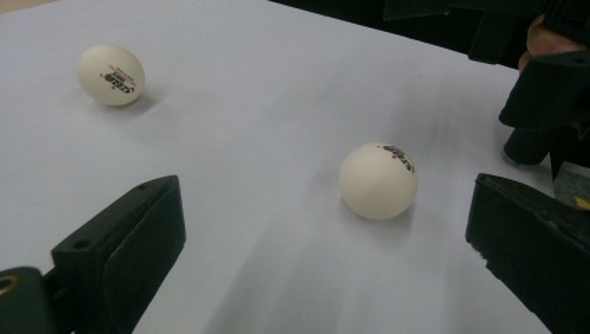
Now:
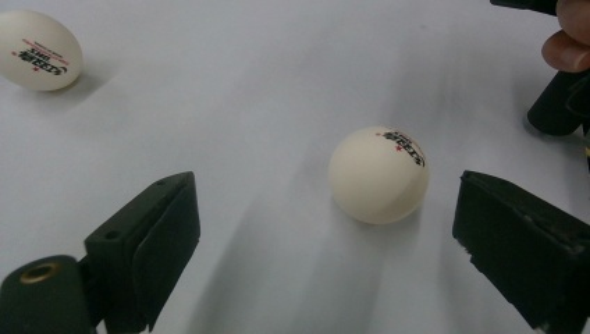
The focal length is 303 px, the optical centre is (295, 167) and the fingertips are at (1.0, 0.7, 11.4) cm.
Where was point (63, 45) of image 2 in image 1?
[134, 71]
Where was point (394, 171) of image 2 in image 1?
[390, 175]
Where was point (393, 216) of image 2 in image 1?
[389, 213]
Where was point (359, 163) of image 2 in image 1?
[364, 167]
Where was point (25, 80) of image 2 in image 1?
[103, 95]
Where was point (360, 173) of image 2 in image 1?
[364, 175]
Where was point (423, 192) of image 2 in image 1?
[414, 194]
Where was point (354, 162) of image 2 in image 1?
[359, 166]
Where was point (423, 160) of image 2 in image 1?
[413, 168]
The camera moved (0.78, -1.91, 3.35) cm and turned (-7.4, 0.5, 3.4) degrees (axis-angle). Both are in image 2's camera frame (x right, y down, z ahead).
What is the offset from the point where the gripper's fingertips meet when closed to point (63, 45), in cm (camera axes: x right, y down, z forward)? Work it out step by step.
In image 1: (134, 71)
Lens distortion: small
Without the rotation = (134, 71) rotated by (7.4, -0.5, -3.4) degrees = (116, 36)
Disparity in x = 116 - 63 = 53 px
Pixels from centre = 116 - 295 = -179 px
Depth = (focal length * move right - pixels from centre * move ahead) / disparity = (303 * 0.78 - (-179) * 3.35) / 53 = (236.34 - (-599.65)) / 53 = 835.99 / 53 = 15.8 cm
Right of the camera: about -12.3 cm
Down from the camera: about -6.4 cm
From the fingertips = (right, down, depth) - fingertips = (-12.3, -6.4, 15.8) - (1.0, 0.7, 11.4) = (-13.3, -7.1, 4.4) cm
Between the fingers? no
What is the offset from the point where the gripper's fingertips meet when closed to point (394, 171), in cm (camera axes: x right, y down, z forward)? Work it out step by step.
In image 1: (390, 175)
Lens distortion: small
Without the rotation = (390, 175) rotated by (7.4, -0.5, -3.4) degrees = (387, 130)
Disparity in y = 130 - 171 = -41 px
Pixels from centre = 130 - 167 = -37 px
Depth = (focal length * move down - pixels from centre * move ahead) / disparity = (303 * (-1.91) - (-37) * 3.35) / (-41) = (-578.73 - (-123.95)) / (-41) = -454.78 / (-41) = 11.1 cm
Right of the camera = (x - centre x) * depth / focal length = (394 - 295) * 11.1 / 303 = 3.6 cm
Down from the camera = (y - centre y) * depth / focal length = (171 - 167) * 11.1 / 303 = 0.1 cm
From the fingertips = (right, down, depth) - fingertips = (3.6, 0.1, 11.1) - (1.0, 0.7, 11.4) = (2.6, -0.6, -0.3) cm
Between the fingers? maybe
